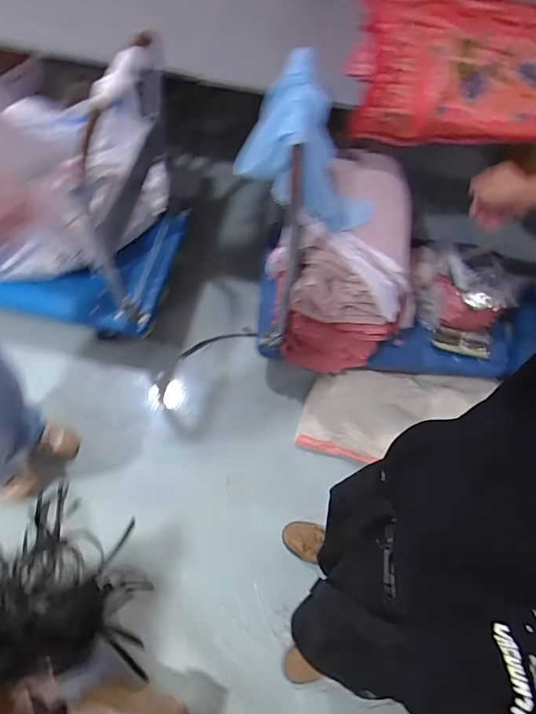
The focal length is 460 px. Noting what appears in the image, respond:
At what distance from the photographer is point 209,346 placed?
1631 millimetres

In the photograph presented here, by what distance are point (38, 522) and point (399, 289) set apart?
49.61 inches

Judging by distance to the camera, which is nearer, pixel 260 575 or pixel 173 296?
pixel 260 575

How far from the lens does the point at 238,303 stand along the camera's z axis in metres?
1.76

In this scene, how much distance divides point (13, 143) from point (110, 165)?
1.178ft

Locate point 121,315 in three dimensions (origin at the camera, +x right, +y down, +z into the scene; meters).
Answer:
(-0.483, -0.135, 1.501)

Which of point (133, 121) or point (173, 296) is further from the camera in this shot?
point (173, 296)

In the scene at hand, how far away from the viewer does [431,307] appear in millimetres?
1515

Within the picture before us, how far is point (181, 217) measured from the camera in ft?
5.43

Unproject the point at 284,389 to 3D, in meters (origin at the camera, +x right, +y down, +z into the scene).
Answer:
(0.059, 0.115, 1.604)

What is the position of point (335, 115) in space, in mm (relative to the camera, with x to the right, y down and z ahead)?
(183, -659, 1246)

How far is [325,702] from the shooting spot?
3.856ft

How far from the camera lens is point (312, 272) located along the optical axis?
1.16 meters

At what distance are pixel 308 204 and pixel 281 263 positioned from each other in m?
0.24

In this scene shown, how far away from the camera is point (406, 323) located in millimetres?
1399

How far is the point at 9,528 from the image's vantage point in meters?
1.37

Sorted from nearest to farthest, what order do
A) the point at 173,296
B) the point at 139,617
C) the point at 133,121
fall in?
the point at 139,617
the point at 133,121
the point at 173,296

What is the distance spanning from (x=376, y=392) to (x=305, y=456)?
341mm

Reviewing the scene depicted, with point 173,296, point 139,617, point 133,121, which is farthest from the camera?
point 173,296

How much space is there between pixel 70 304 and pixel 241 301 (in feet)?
2.00

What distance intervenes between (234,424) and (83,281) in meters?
0.68

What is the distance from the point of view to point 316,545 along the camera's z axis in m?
1.31
